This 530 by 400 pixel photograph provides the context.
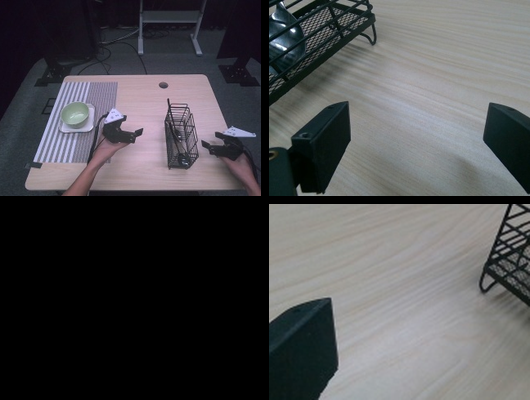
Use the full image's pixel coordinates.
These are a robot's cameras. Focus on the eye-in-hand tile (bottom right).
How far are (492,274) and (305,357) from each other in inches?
7.83

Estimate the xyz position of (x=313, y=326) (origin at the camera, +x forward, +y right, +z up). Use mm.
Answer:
(82, -21, -6)

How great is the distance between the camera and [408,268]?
29.4 centimetres

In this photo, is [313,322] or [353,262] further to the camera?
[353,262]

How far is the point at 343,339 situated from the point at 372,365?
0.030 metres

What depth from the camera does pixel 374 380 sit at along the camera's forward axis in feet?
0.690

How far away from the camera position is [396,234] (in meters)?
0.331

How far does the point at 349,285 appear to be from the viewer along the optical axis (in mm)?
271

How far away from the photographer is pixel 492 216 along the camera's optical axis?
38.2cm

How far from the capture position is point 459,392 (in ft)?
0.678

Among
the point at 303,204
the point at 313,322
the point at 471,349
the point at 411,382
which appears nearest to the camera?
the point at 313,322

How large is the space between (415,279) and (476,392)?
0.117m

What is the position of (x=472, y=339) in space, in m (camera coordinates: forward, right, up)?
(0.239, 0.058, -0.030)

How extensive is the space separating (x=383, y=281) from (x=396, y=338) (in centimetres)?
6.3

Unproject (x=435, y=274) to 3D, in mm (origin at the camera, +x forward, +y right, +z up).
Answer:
(292, 35, 26)

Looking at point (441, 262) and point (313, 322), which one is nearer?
point (313, 322)

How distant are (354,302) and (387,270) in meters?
0.050

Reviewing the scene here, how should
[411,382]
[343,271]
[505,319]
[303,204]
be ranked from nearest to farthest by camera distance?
1. [411,382]
2. [505,319]
3. [343,271]
4. [303,204]

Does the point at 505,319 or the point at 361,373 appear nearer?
the point at 361,373

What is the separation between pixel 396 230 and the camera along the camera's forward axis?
0.337 metres

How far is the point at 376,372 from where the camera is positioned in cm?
21.5

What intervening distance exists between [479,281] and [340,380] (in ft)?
0.512

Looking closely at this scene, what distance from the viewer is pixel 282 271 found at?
0.277m
